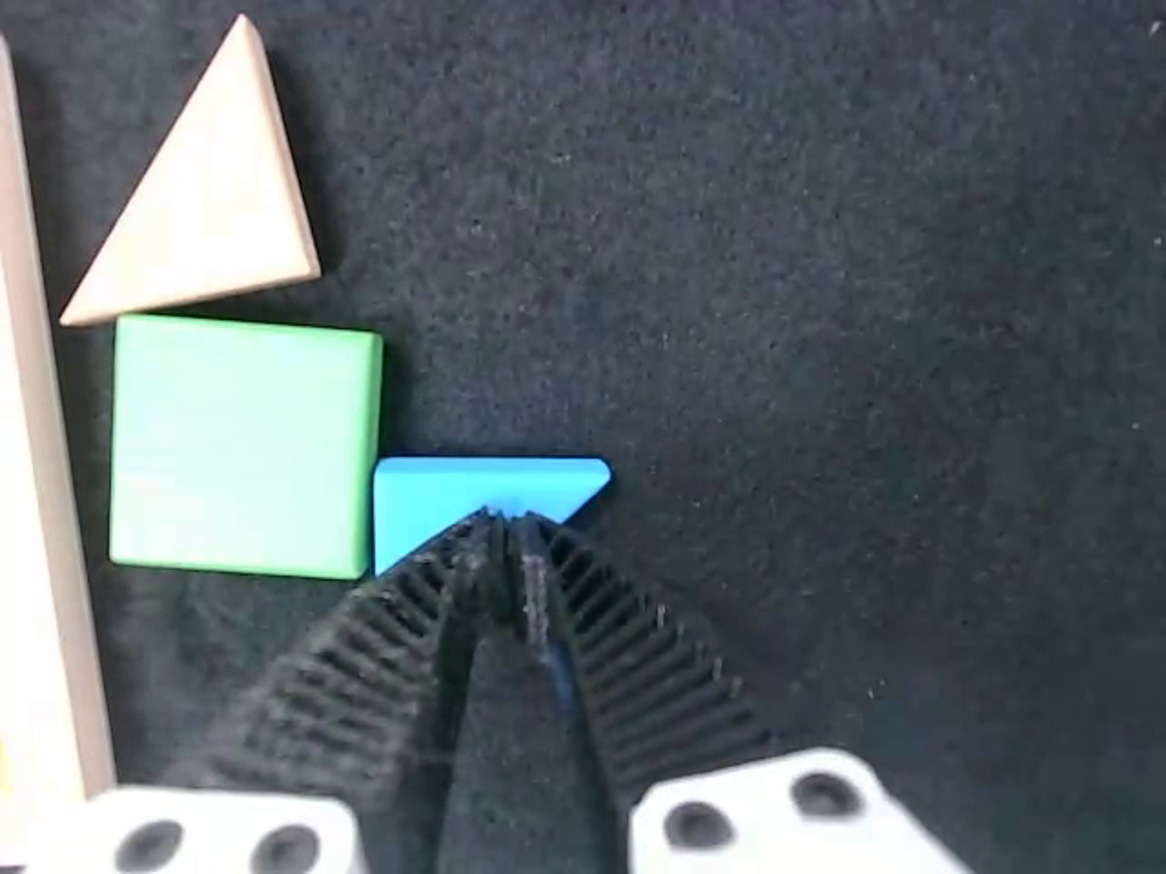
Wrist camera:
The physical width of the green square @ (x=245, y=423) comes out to 3.7 cm.
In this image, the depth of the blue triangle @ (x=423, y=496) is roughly 12.3 cm.
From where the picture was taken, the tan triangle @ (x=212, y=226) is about 11.9 cm away.
